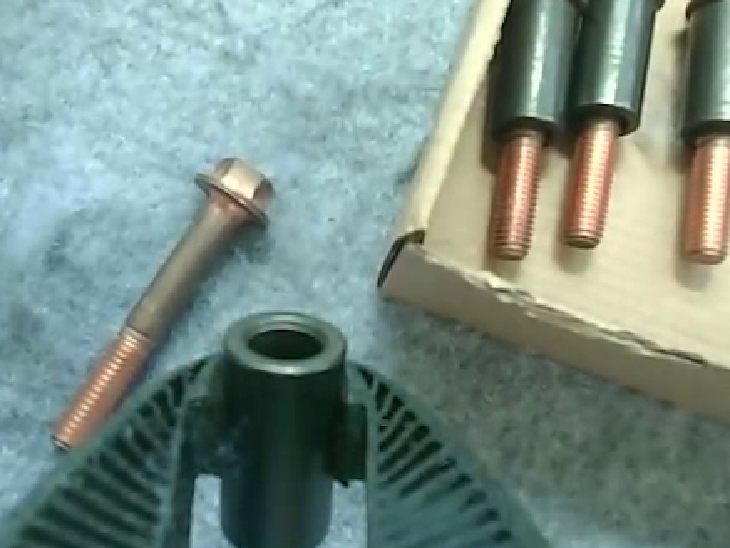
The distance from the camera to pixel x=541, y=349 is 6.9 in.
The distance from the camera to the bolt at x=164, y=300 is 6.7 in.
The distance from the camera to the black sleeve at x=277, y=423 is 4.4 in.
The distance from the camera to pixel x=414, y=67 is 7.8 in.
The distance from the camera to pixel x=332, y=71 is 7.7 in.
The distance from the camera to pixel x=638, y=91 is 7.2 in.
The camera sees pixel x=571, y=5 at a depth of 7.3 in.
